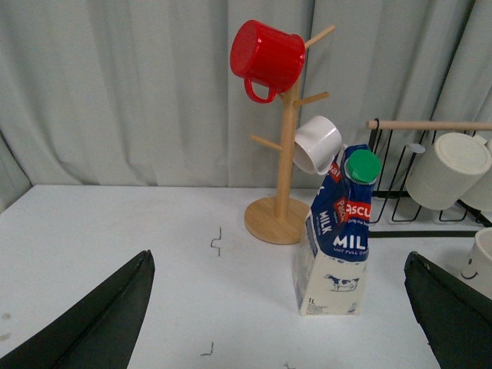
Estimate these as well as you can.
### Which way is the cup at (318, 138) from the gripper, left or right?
right

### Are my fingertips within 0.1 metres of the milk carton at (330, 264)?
nope

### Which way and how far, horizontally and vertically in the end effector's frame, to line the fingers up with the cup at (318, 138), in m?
right 0.100 metres and down 0.095 metres

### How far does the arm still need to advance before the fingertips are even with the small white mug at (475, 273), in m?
0.190 metres

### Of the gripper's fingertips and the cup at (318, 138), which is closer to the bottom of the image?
the gripper's fingertips

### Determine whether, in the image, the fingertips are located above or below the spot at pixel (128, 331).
above

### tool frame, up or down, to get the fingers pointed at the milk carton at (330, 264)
down

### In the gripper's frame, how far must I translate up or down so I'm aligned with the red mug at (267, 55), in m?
up 0.028 metres

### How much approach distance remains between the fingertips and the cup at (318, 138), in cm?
35.8 centimetres

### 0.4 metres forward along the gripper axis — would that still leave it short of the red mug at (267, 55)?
nope

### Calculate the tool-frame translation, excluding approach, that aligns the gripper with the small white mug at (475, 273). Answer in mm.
right 269 millimetres and down 203 millimetres

